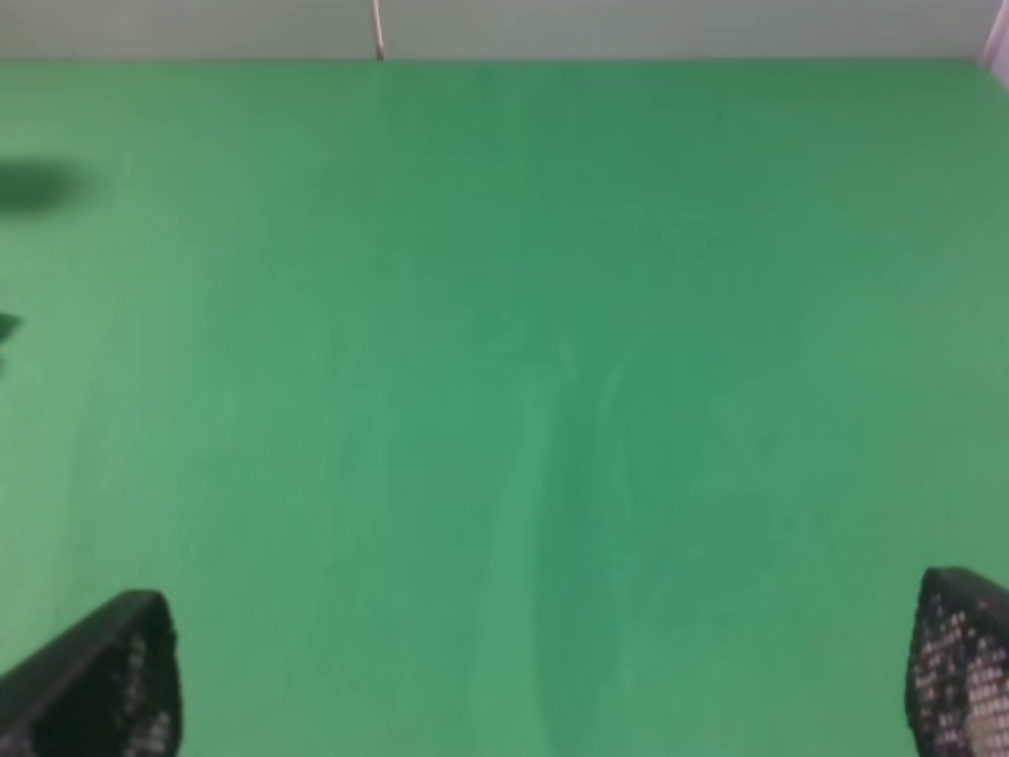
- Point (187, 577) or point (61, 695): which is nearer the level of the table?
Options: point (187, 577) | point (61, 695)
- point (187, 577)
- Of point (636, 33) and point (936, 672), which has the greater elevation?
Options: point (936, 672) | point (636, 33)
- point (936, 672)
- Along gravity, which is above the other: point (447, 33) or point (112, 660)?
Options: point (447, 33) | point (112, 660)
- point (112, 660)
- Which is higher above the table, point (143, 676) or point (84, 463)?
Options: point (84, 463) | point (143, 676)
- point (143, 676)
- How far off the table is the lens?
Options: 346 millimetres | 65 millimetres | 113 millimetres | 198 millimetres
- 346 millimetres
